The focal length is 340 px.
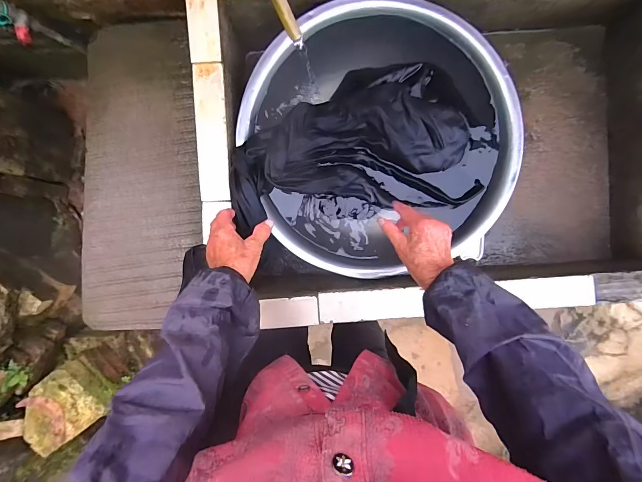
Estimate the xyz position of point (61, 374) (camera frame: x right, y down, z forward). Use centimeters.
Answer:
(-63.8, 32.8, 82.4)

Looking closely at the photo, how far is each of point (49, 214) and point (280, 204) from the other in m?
0.919

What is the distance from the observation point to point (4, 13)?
2.207ft

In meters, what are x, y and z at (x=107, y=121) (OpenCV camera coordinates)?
(-0.456, -0.255, 0.715)

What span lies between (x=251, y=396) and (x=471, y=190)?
20.47 inches

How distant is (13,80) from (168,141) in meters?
0.926

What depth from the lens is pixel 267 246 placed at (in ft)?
2.490

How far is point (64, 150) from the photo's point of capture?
1.147 meters

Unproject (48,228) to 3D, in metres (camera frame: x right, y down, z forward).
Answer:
(-0.909, -0.043, 1.117)

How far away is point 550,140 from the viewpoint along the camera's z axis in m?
0.753

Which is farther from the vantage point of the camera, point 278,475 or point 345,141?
point 345,141

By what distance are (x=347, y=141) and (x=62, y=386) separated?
901 millimetres

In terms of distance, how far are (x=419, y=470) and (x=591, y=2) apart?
0.924 meters

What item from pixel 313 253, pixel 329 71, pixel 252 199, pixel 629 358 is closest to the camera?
pixel 252 199

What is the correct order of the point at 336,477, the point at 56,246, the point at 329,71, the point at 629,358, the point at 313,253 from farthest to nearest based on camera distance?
the point at 629,358 → the point at 56,246 → the point at 329,71 → the point at 313,253 → the point at 336,477

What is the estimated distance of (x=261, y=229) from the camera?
0.488m

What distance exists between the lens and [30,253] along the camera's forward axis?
1.066 meters

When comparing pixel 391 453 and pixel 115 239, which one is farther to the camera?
pixel 115 239

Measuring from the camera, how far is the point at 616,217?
730mm

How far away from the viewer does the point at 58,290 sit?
0.930 metres

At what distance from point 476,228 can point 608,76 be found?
1.626 feet

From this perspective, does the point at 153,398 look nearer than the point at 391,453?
No

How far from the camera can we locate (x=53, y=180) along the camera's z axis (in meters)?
1.088
